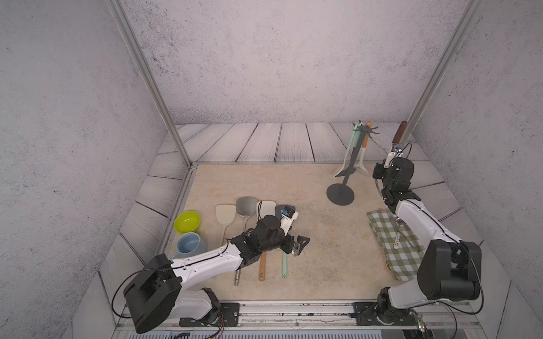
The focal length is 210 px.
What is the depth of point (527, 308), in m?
0.58
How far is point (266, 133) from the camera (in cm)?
112.8
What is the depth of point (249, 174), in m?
1.19
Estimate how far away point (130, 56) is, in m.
0.80
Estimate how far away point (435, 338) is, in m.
0.70
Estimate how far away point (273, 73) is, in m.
0.90
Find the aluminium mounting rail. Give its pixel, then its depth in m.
(258, 320), 0.738 m
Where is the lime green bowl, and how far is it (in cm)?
(187, 221), 97.8 cm
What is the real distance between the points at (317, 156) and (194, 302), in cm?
93.4
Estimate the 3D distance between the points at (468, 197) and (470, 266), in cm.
45.2
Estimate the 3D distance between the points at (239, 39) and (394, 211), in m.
0.81
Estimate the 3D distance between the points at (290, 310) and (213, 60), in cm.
100.0
